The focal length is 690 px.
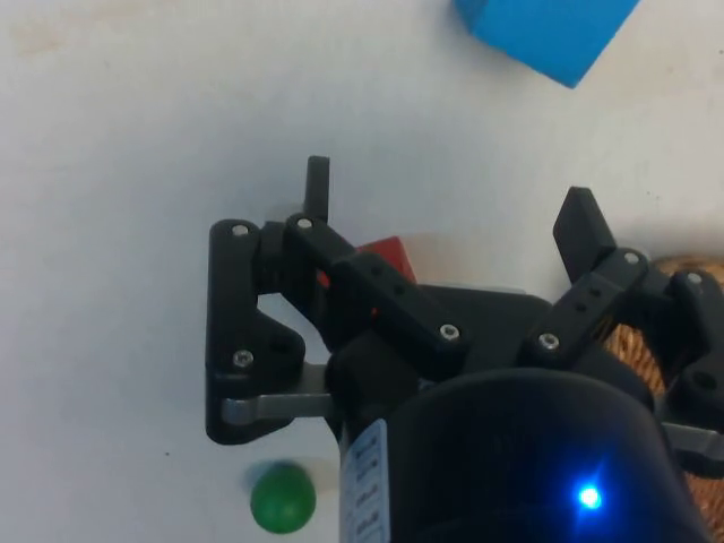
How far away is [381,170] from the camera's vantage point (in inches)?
13.50

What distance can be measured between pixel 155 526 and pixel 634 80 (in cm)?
44.1

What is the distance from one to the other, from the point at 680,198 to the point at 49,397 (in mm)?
384

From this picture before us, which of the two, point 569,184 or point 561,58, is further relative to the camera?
point 569,184

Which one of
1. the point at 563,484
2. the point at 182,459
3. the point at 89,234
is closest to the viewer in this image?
the point at 563,484

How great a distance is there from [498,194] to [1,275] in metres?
0.268

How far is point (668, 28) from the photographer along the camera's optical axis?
30.5cm

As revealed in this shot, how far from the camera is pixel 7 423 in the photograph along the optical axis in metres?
0.445

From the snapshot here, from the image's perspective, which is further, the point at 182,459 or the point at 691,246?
the point at 182,459

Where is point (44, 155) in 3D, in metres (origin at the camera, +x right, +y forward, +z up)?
(-0.153, 0.333, 0.061)

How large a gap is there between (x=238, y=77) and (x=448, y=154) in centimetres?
10.6

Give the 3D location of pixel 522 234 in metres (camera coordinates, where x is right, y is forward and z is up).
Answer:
(0.084, 0.369, 0.026)

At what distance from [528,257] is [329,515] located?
10.30 inches

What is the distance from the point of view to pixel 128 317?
1.298ft

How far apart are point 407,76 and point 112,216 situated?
0.165m

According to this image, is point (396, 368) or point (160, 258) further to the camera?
point (160, 258)

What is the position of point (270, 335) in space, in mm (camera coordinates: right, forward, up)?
(-20, 149, -11)

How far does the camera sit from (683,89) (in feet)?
1.059

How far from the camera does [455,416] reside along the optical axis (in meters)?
0.115

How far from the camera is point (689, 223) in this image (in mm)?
368

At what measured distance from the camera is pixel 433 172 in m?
0.345

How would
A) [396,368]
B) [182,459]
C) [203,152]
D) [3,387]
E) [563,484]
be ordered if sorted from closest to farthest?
1. [563,484]
2. [396,368]
3. [203,152]
4. [3,387]
5. [182,459]

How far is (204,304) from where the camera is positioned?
0.392 metres
